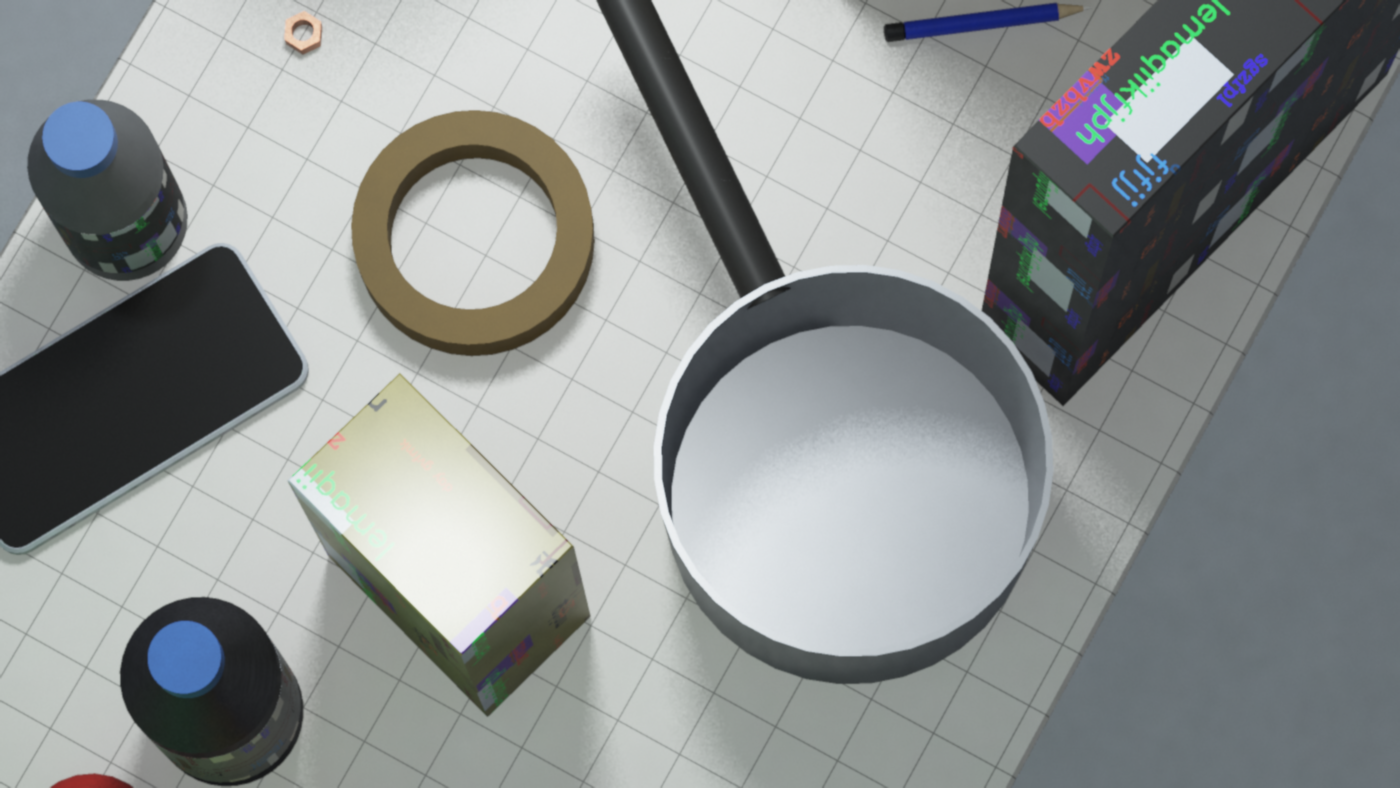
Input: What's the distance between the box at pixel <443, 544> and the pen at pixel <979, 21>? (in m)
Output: 0.39
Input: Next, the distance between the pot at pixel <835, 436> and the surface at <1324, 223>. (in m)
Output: 1.00
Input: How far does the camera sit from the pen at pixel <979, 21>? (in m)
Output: 2.05
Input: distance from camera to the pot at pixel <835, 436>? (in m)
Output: 2.02
